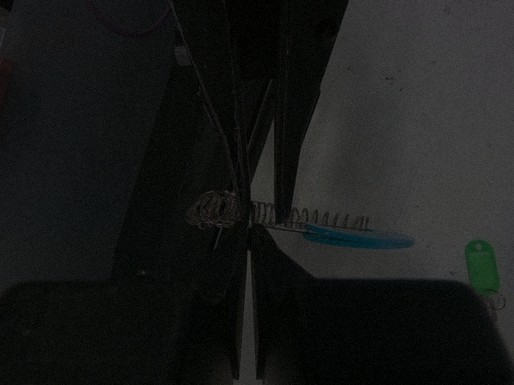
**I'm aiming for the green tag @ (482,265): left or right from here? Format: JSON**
{"value": "right"}

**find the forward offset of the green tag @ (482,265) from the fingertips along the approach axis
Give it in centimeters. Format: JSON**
{"value_cm": 5.0}

